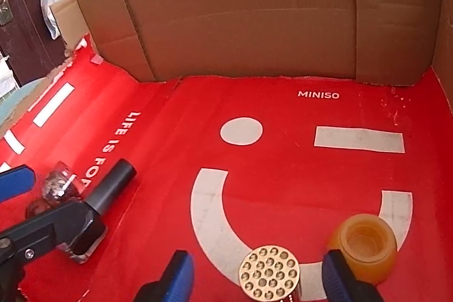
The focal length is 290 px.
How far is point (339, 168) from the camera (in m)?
0.188
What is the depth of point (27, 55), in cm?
72.4
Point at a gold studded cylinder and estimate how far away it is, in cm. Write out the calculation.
Location: (270, 273)
Edges: (239, 280), (300, 280)
Apparent size = 300 - 239 = 61 px
Real size: about 2.5 cm
Distance from the camera = focal length * real size / apparent size = 290 * 2.5 / 61 = 11.9 cm
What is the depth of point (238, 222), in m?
0.169
